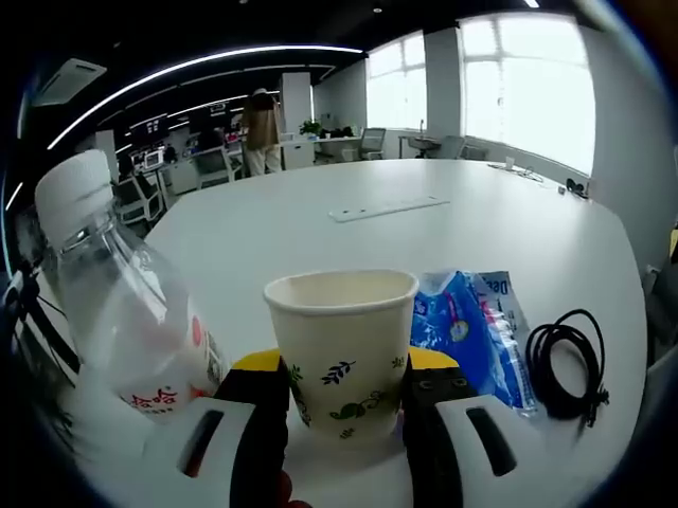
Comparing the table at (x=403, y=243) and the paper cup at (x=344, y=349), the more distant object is the table.
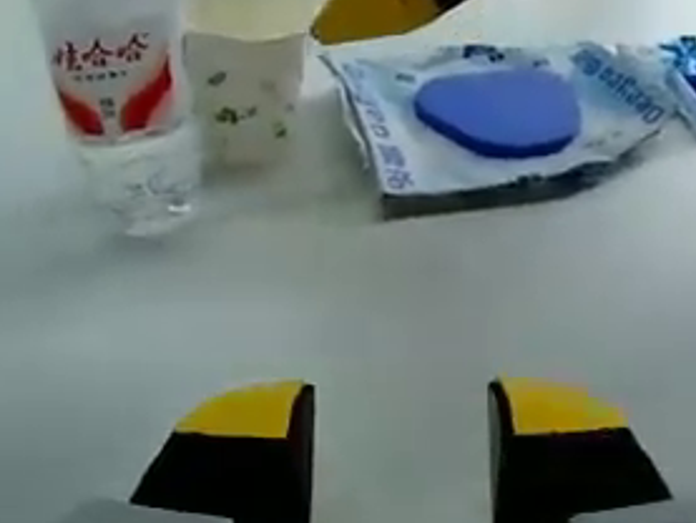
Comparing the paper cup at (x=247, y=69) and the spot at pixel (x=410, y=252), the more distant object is the spot at pixel (x=410, y=252).
